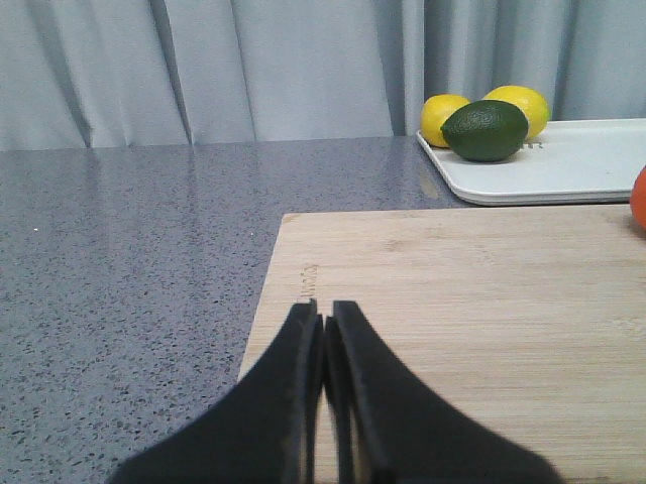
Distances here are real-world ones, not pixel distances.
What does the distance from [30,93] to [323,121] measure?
38.9cm

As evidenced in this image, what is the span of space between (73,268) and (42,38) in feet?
1.390

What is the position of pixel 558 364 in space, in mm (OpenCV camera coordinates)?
(101, 62, 214)

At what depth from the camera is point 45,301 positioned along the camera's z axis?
31.4cm

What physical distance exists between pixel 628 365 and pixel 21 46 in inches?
28.51

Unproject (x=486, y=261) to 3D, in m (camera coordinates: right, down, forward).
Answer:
(0.099, 0.026, 0.302)

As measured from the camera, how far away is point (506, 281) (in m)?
0.278

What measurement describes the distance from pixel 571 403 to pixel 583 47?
62.8cm

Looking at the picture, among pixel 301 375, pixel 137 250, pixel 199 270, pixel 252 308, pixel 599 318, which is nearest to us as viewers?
pixel 301 375

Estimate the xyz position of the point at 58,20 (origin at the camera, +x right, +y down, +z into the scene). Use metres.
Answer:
(-0.332, -0.249, 0.624)

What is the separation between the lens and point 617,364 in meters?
0.212

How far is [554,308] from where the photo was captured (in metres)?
0.253

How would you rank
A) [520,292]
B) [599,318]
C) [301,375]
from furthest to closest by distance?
[520,292] > [599,318] > [301,375]

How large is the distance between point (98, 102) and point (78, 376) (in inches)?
20.24

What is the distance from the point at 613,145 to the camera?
575 millimetres

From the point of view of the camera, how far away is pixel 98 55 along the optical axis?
0.640 m

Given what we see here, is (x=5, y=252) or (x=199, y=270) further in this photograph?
(x=5, y=252)

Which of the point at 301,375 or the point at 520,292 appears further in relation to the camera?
the point at 520,292

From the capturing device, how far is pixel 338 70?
0.655 m

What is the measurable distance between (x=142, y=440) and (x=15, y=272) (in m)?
0.212

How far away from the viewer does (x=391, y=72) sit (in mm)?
665

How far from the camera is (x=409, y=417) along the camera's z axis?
0.070 m

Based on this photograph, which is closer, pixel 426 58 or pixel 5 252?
pixel 5 252
